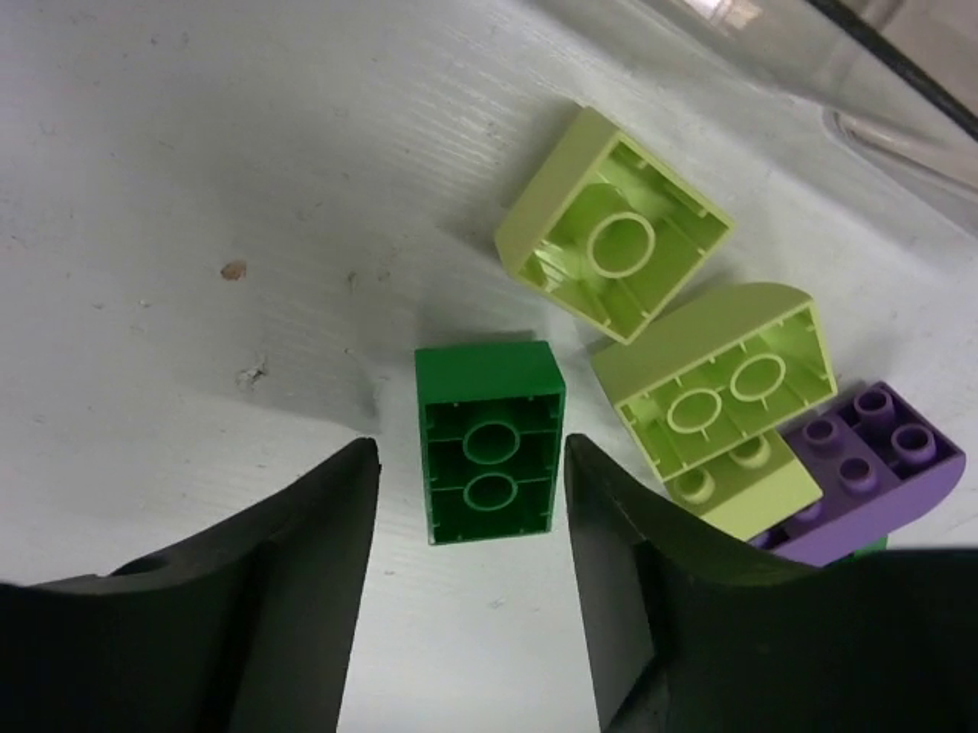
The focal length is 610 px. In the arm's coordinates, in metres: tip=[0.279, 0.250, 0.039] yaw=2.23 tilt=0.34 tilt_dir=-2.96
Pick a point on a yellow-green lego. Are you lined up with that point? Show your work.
Yellow-green lego: pixel (605, 232)
Where the gripper would land: (470, 448)
Offset right in the picture ≈ 0.028 m
Offset up in the picture ≈ 0.056 m
Picture right, in the arm's axes = (cos(yaw), sin(yaw)) = (cos(2.23), sin(2.23)) = (-0.612, 0.790)
Picture up, in the arm's axes = (-sin(yaw), cos(yaw)) = (-0.790, -0.612)
Move = offset right × picture right + offset up × picture up = 0.028 × (-0.612, 0.790) + 0.056 × (-0.790, -0.612) = (-0.061, -0.012) m
New position = tip + move = (0.279, 0.250) + (-0.061, -0.012) = (0.218, 0.238) m
Distance to move = √((-0.061)² + (-0.012)²) = 0.062 m
Lined up (within 0.02 m)? 0.062 ≥ 0.02, so no
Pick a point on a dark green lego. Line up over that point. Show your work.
Dark green lego: pixel (491, 397)
Where the gripper would land: (470, 448)
Offset right in the picture ≈ 0.004 m
Offset up in the picture ≈ 0.023 m
Picture right, in the arm's axes = (cos(yaw), sin(yaw)) = (cos(2.23), sin(2.23)) = (-0.612, 0.790)
Picture up, in the arm's axes = (-sin(yaw), cos(yaw)) = (-0.790, -0.612)
Move = offset right × picture right + offset up × picture up = 0.004 × (-0.612, 0.790) + 0.023 × (-0.790, -0.612) = (-0.021, -0.011) m
New position = tip + move = (0.279, 0.250) + (-0.021, -0.011) = (0.258, 0.239) m
Distance to move = √((-0.021)² + (-0.011)²) = 0.024 m
Lined up before moving (within 0.02 m)? 0.024 ≥ 0.02, so no
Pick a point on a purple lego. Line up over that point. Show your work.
Purple lego: pixel (884, 466)
Where the gripper would land: (470, 448)
Offset right in the picture ≈ 0.108 m
Offset up in the picture ≈ -0.012 m
Picture right, in the arm's axes = (cos(yaw), sin(yaw)) = (cos(2.23), sin(2.23)) = (-0.612, 0.790)
Picture up, in the arm's axes = (-sin(yaw), cos(yaw)) = (-0.790, -0.612)
Move = offset right × picture right + offset up × picture up = 0.108 × (-0.612, 0.790) + (-0.012) × (-0.790, -0.612) = (-0.057, 0.093) m
New position = tip + move = (0.279, 0.250) + (-0.057, 0.093) = (0.222, 0.343) m
Distance to move = √((-0.057)² + 0.093²) = 0.109 m
Lined up before moving (within 0.02 m)? 0.109 ≥ 0.02, so no
